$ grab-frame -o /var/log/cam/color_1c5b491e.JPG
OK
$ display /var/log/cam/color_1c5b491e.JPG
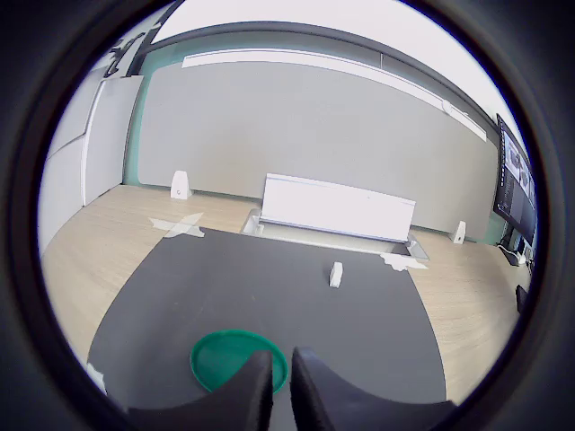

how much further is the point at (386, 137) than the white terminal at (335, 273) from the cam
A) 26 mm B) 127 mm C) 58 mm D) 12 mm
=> B
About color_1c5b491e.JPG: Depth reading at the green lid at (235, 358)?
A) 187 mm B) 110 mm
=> A
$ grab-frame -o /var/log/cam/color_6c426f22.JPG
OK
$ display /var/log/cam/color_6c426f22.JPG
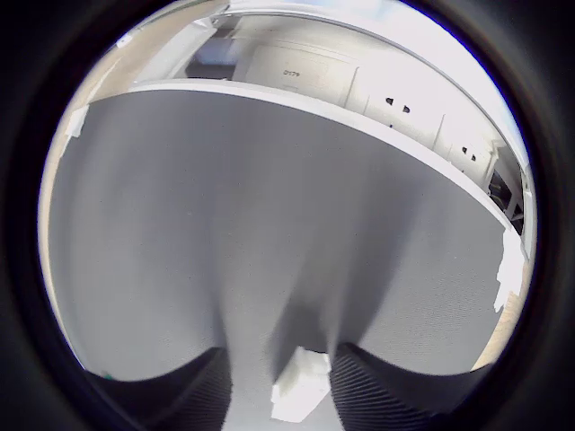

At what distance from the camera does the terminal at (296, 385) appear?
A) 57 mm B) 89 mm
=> A
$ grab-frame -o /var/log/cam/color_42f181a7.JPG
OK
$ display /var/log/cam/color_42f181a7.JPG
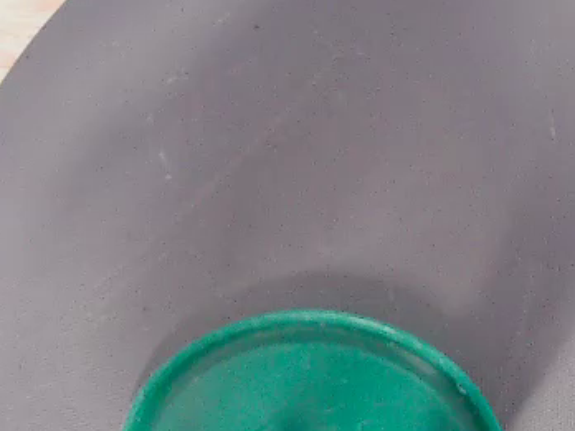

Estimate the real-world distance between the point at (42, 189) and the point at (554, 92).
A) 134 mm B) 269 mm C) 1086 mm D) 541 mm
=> A
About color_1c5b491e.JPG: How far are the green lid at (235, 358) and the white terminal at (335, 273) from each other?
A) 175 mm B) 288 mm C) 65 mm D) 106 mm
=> A
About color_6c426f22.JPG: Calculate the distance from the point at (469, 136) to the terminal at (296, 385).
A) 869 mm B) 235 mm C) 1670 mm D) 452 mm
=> B
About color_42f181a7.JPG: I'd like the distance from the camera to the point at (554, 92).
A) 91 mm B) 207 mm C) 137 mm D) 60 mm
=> A
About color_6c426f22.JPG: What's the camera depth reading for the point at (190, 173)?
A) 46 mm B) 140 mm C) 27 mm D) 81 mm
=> D
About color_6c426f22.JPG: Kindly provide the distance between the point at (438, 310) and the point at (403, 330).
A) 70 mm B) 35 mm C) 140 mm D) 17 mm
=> D
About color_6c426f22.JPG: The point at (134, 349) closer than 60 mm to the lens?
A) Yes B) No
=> B
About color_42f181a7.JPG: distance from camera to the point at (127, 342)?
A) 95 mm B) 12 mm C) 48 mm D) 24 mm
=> A
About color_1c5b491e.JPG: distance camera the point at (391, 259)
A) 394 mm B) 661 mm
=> A
